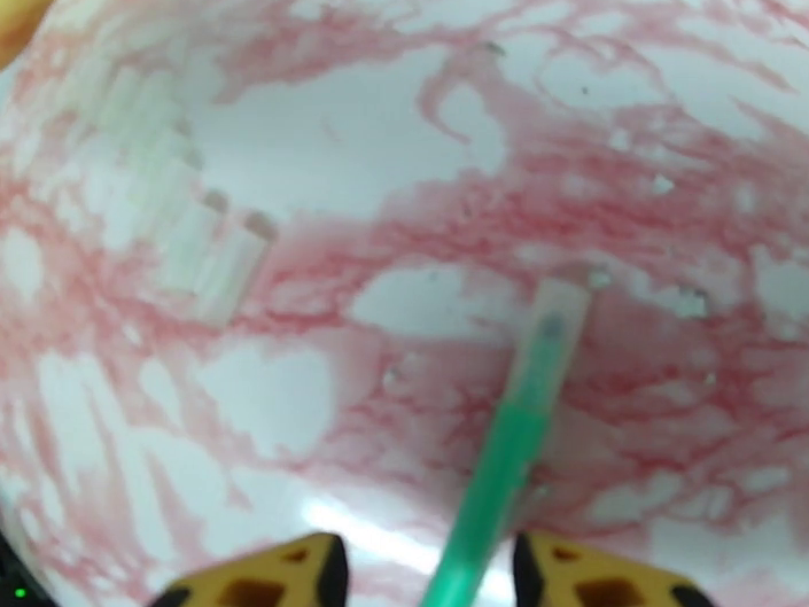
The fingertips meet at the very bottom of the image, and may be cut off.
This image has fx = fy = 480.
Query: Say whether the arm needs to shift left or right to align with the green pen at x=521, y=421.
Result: For the green pen at x=521, y=421, it's right.
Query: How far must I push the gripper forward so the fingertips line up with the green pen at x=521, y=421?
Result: Around 4.5 centimetres to go.
